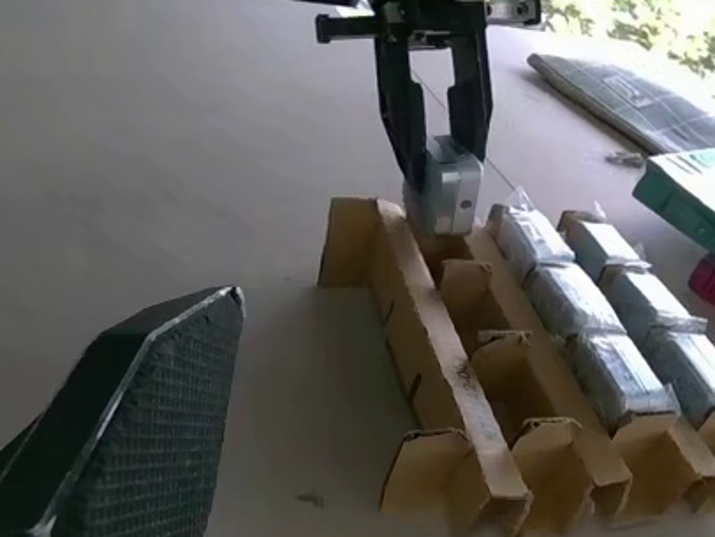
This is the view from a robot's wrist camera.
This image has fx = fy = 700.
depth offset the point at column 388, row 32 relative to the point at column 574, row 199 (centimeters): -19.6
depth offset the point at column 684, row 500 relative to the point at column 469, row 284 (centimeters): -5.1
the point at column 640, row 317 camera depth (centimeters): 29.7
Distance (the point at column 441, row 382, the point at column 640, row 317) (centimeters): 10.2
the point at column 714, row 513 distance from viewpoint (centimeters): 28.7
